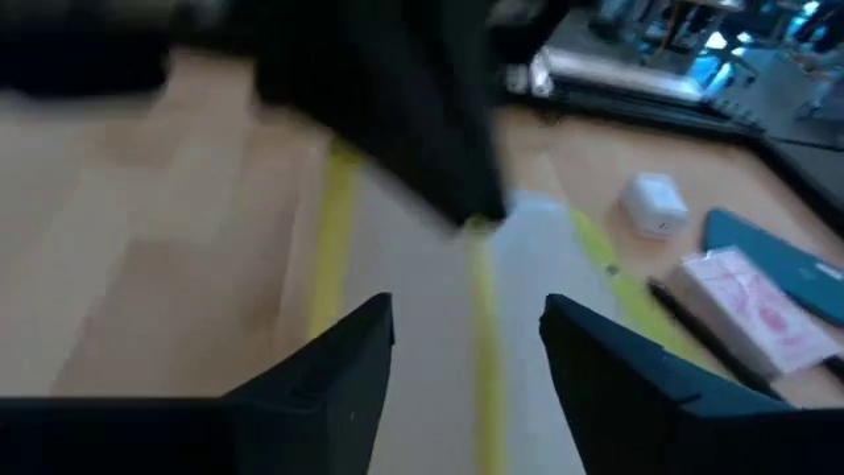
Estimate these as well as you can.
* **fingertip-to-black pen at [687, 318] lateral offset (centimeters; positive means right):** 16.8
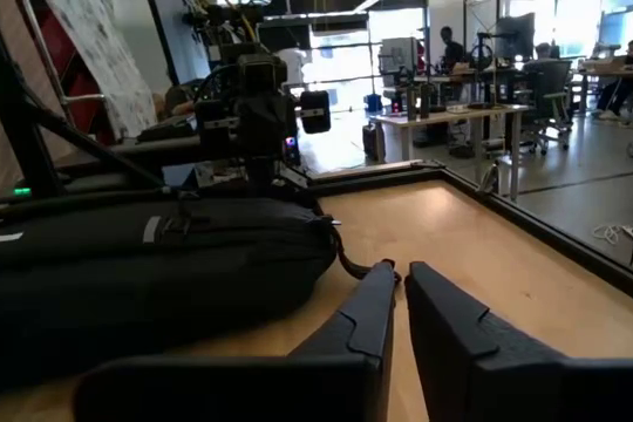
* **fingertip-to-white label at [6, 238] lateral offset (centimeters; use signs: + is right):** -31.5
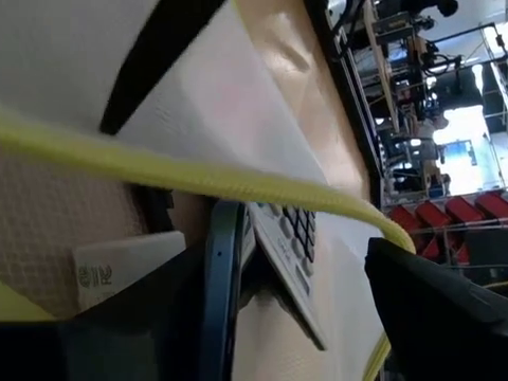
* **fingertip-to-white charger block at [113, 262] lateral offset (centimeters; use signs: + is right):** -6.6
